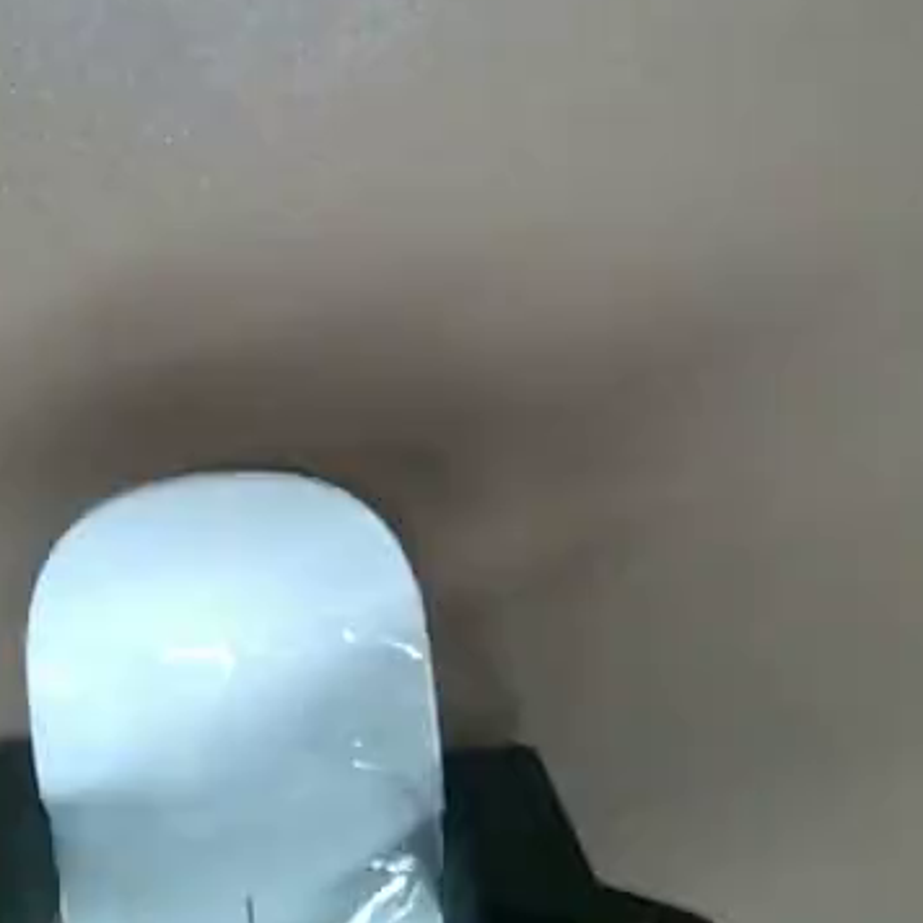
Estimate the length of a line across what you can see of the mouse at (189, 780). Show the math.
Physical span ≈ 5.3 cm
Edges: (40, 788), (438, 768)
Span in pixels = √((438 - 40)² + (788 - 768)²) = 399 px
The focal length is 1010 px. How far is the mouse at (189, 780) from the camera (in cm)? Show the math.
Distance = focal length × physical span / span in pixels = 1010 × 5.3 / 399 = 13.4 cm
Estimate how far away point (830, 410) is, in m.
0.15
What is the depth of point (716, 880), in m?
0.17
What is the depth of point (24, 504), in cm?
15.3
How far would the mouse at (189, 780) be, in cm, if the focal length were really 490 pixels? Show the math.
Distance = focal length × physical span / span in pixels = 490 × 5.3 / 399 = 6.5 cm
